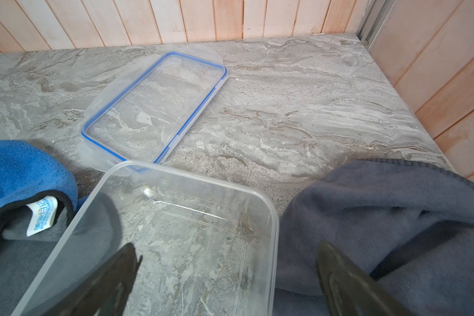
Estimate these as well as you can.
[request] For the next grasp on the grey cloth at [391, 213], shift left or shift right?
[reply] right
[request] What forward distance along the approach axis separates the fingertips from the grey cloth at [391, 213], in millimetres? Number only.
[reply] 51
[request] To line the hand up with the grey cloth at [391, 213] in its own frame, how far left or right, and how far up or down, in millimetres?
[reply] right by 131 and down by 24
